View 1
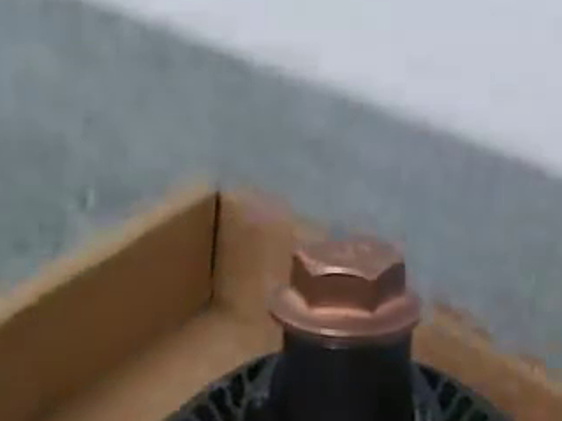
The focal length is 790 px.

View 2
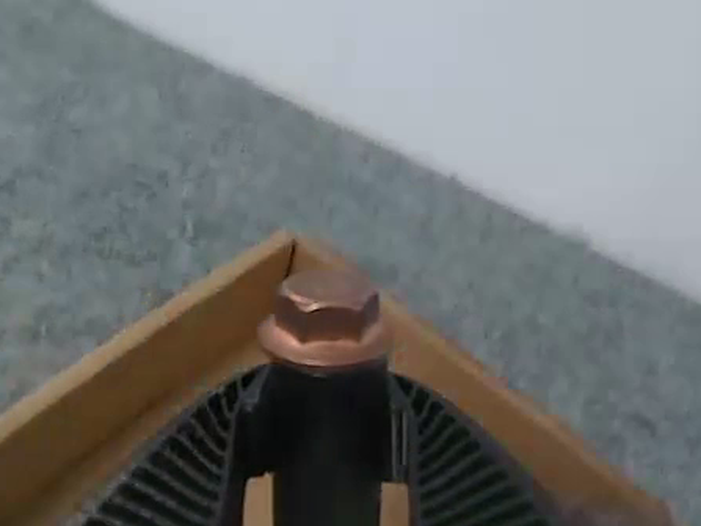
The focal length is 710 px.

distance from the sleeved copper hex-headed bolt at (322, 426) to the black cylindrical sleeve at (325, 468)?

0.008 m

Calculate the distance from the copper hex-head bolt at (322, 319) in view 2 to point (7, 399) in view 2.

0.153 m

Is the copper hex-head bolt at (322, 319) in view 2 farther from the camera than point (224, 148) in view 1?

No

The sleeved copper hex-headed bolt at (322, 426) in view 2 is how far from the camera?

0.112 m

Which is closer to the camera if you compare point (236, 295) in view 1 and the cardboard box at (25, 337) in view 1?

The cardboard box at (25, 337) in view 1

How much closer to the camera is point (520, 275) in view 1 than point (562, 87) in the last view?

0.057 m

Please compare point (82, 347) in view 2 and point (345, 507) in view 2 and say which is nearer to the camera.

Point (345, 507) in view 2

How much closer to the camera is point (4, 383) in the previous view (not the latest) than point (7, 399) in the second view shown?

0.043 m

